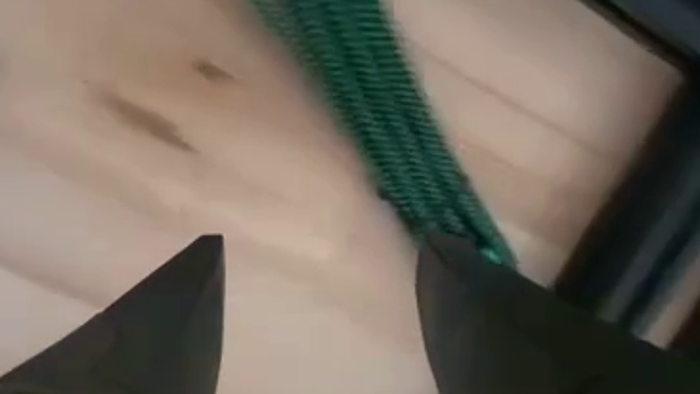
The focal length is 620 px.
1. Determine the distance from the surface at <199, 387> to the surface at <253, 54>. A rough figure will do.
About 0.10 m.
2. The surface at <0, 270> to the surface at <96, 10>, how far? A rough figure will do.
Around 0.07 m.
3. Less than 0.36 m between the lens and the surface at <253, 54>?
Yes
4. Find the distance between the surface at <199, 387> and the camera. A rough figure will do.
About 0.08 m from the camera.
5. What's the depth of the surface at <207, 48> in this frame? A rough figure will do.
That's 0.15 m.
6. Which is more close to camera, the surface at <616, 259> or the surface at <92, 58>?
The surface at <92, 58>, I think.
7. What is the depth value of the surface at <0, 270>? A rough figure will do.
I'd estimate 0.15 m.
8. depth of the surface at <96, 10>
A rough figure will do.
Close to 0.14 m.
